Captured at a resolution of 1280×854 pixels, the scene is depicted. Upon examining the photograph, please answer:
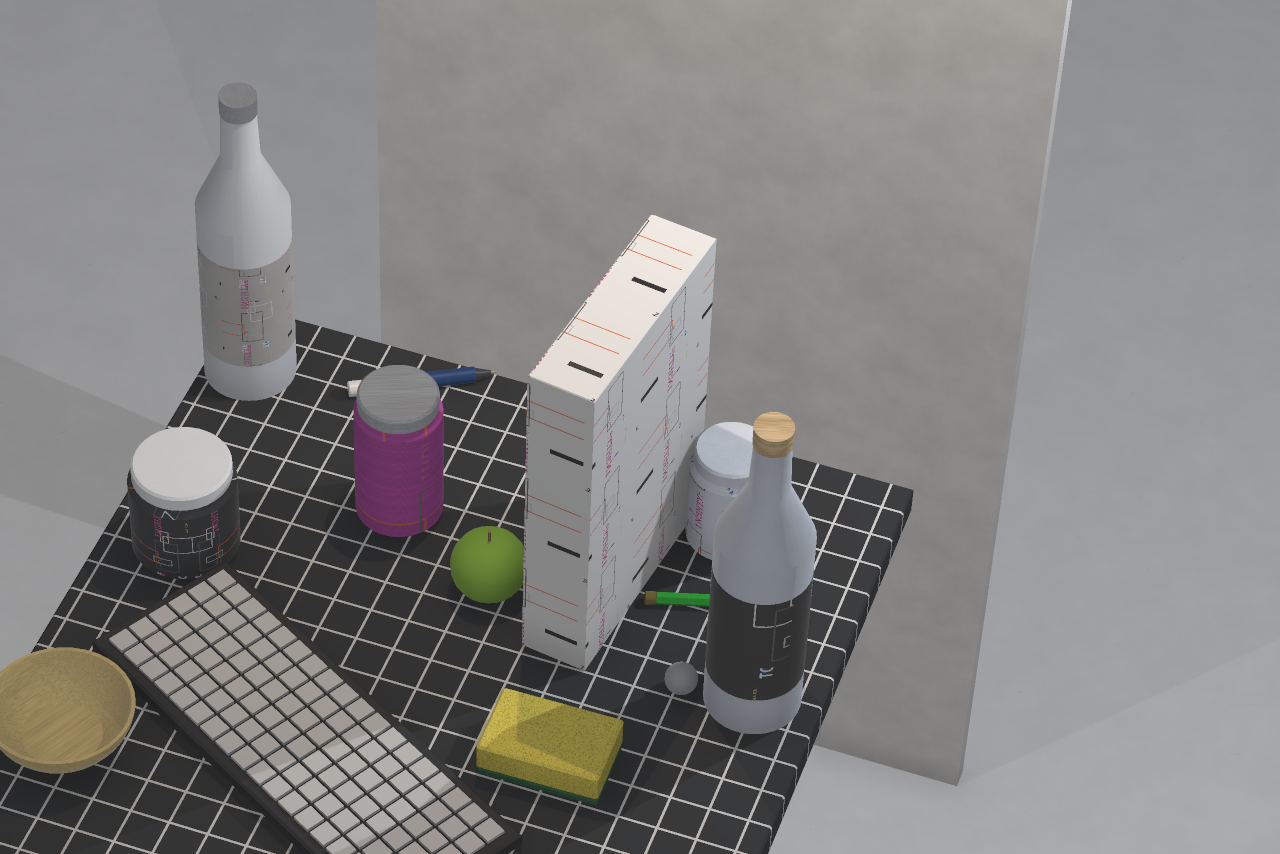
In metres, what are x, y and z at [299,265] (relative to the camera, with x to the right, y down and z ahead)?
(-0.377, -0.179, 4.636)

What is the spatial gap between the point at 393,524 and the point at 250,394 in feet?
0.643

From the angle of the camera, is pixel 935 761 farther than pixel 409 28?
Yes

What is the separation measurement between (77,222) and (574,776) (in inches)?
67.67

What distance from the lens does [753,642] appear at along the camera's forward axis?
3.122 meters

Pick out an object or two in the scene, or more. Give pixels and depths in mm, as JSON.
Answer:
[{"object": "bottle", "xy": [760, 592], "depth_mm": 3081}, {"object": "ball", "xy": [681, 678], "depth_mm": 3206}]

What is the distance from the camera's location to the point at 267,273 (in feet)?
10.919

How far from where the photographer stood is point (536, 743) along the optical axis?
123.83 inches

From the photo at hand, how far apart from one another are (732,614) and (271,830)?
38.0 cm

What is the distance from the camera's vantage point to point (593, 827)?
123.30 inches

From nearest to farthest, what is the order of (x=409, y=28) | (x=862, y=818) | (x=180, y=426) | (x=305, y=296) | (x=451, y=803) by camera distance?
(x=451, y=803) → (x=180, y=426) → (x=409, y=28) → (x=862, y=818) → (x=305, y=296)

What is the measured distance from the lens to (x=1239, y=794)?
4.161 m

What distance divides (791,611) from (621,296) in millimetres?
266

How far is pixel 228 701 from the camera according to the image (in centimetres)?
318.2

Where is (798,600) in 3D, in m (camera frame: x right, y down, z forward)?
(0.118, 0.129, 3.103)

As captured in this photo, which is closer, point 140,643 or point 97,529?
point 140,643

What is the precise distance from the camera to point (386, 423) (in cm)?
323.0

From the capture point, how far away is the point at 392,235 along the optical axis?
3881 mm
